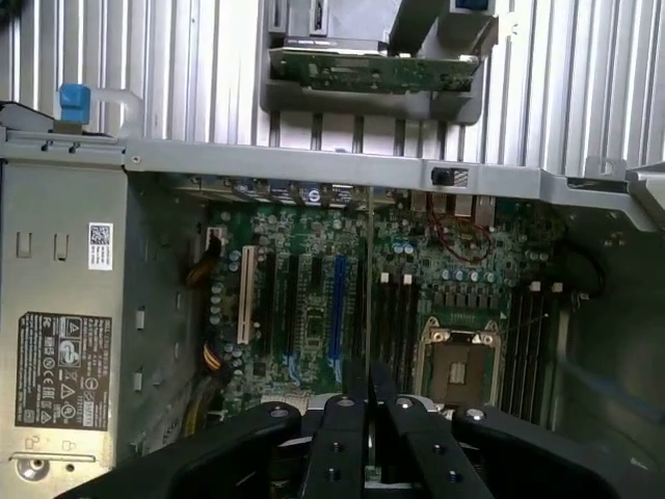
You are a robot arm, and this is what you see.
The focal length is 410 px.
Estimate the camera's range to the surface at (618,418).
About 30.0cm.
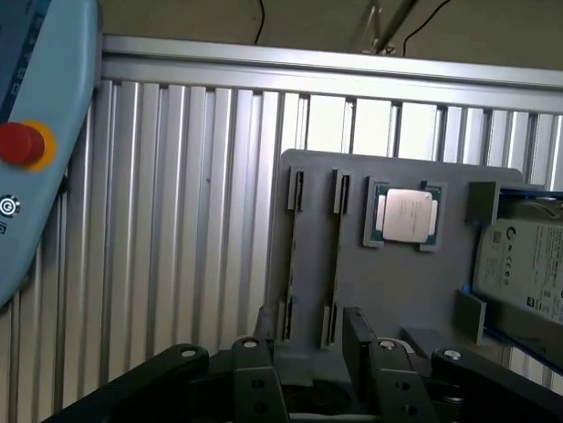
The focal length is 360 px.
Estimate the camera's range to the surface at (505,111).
About 31.1cm.
